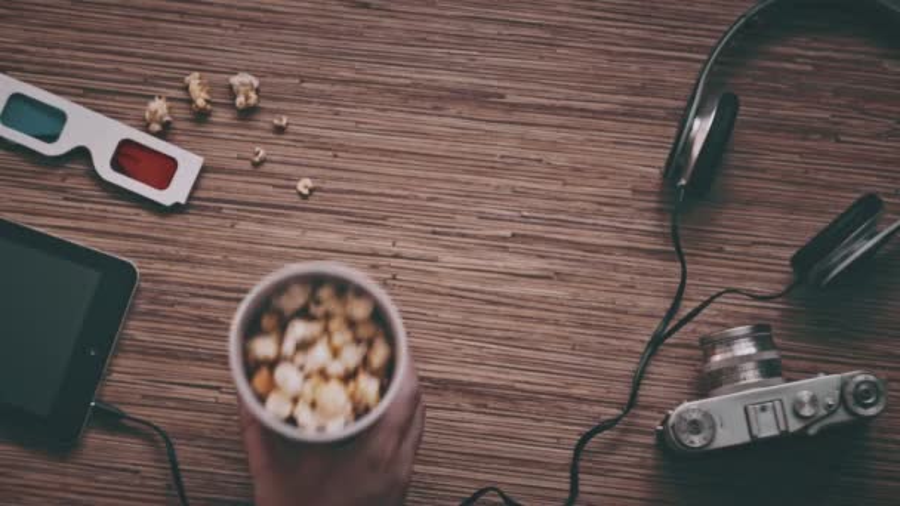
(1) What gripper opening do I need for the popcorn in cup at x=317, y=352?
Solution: Around 9.1 cm across.
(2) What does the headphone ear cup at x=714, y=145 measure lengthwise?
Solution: It's about 7.0 cm long.
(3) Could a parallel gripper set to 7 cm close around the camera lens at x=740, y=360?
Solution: yep
